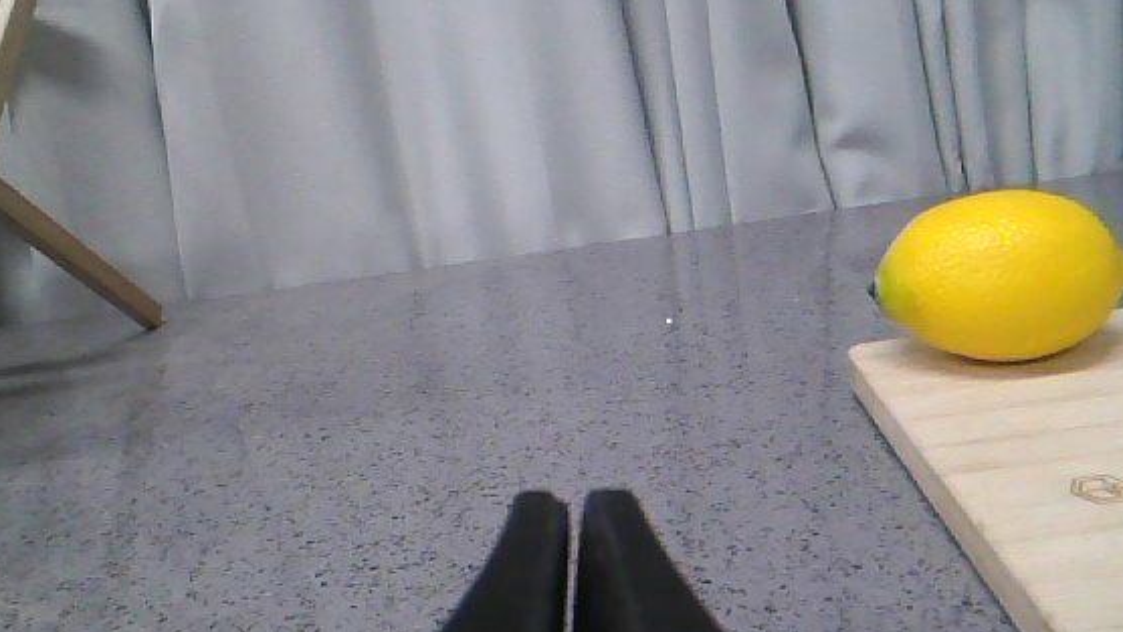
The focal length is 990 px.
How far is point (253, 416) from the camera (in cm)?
50.3
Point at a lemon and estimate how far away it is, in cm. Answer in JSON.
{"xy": [1010, 273], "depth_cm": 35.2}
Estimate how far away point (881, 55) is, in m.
0.70
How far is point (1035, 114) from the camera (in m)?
0.72
